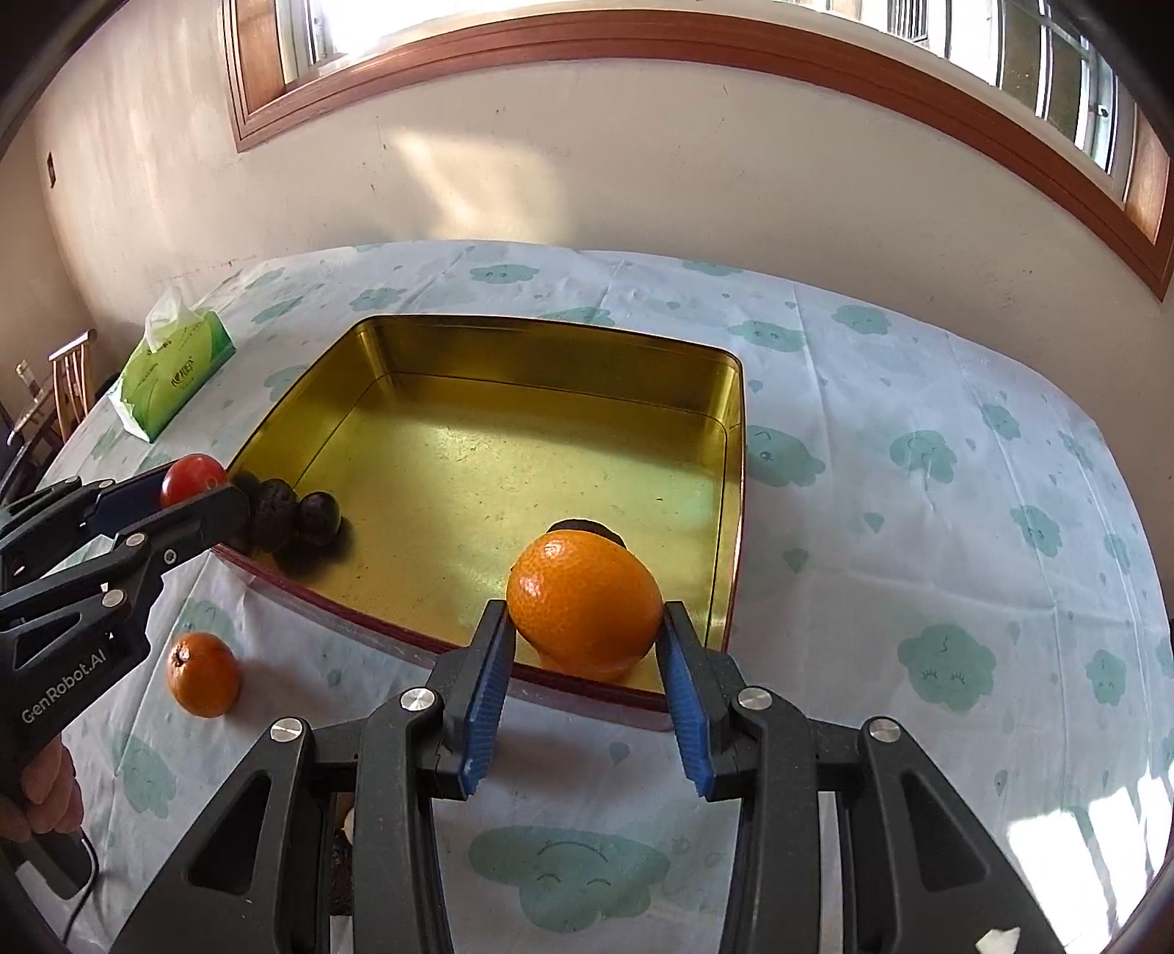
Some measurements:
Mirror the photo across its vertical centre line. From the orange at (580, 597), which way is the dark wrinkled fruit at (275, 514) now, left or right?

Right

If an ultrasonic sensor beside the lens pinged both, which echo would return first: the dark wrinkled fruit at (275, 514) or the orange at (580, 597)?

The orange

Would the orange at (580, 597) need a longer hook than the dark wrinkled fruit at (275, 514) to pull it in to the camera?

No

Suppose the picture is mirrored top-to-bottom. Is the orange at (580, 597) then to the right or left of the dark wrinkled fruit at (275, 514)?

Right

